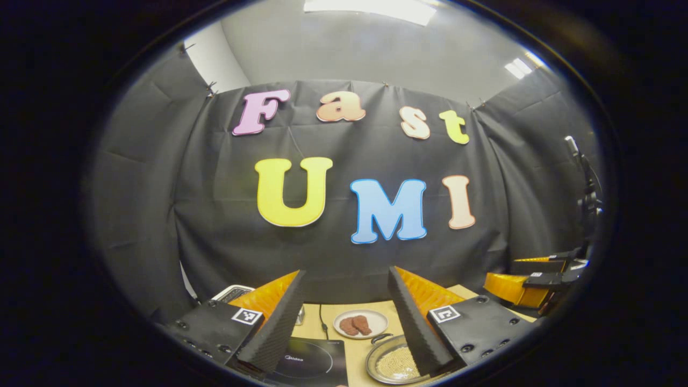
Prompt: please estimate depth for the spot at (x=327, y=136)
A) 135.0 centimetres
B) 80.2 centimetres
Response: B

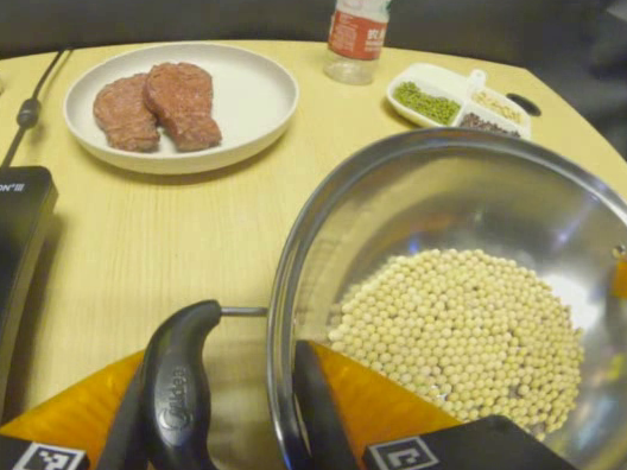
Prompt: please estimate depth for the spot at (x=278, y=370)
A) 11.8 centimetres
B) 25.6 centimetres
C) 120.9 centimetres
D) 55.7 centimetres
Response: A

